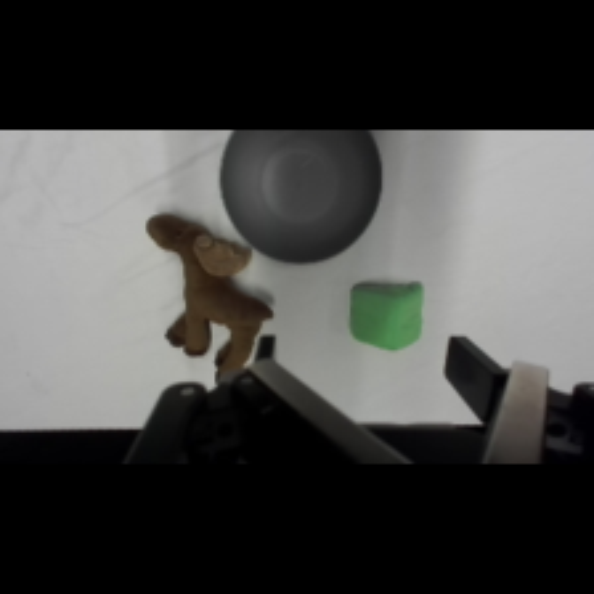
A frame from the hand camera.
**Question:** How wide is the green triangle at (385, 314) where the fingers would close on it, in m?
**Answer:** Roughly 0.098 m.

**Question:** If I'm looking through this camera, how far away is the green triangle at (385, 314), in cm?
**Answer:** The depth is 42.1 cm.

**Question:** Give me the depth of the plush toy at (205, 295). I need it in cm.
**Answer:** Maybe 39.2 cm.

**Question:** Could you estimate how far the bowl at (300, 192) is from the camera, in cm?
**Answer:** About 39.1 cm.

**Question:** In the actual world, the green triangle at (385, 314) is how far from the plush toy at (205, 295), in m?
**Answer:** It comes to 0.231 m.

